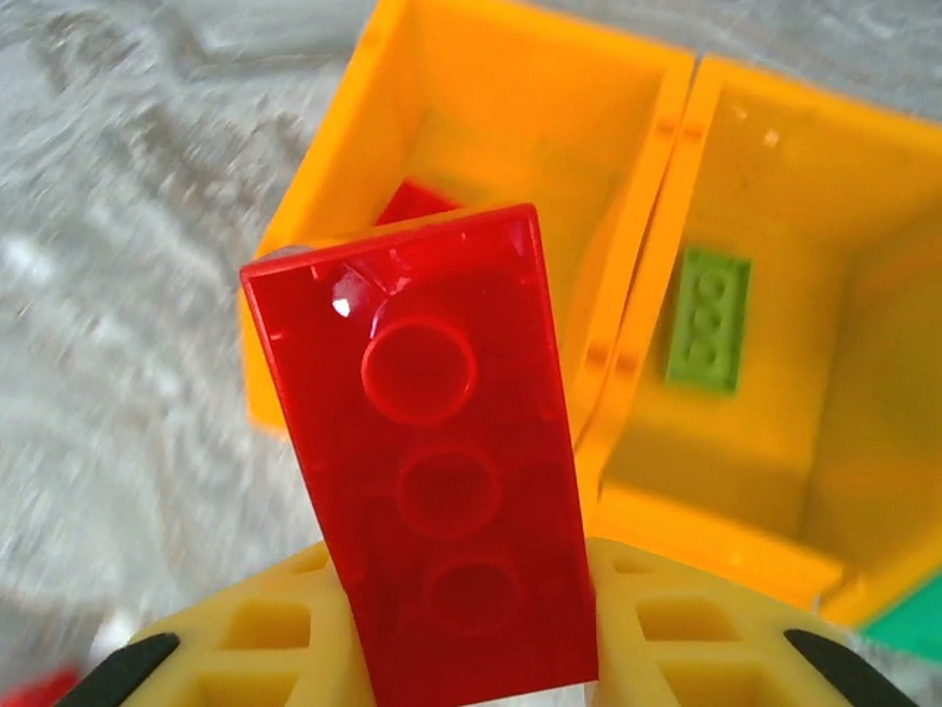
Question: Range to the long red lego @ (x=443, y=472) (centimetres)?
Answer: 6.5

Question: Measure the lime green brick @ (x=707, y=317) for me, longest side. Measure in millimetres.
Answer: 65

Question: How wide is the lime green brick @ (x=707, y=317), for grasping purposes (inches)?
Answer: 1.3

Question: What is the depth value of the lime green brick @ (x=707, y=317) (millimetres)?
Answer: 257

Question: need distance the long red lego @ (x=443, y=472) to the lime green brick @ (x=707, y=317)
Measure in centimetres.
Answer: 22.3

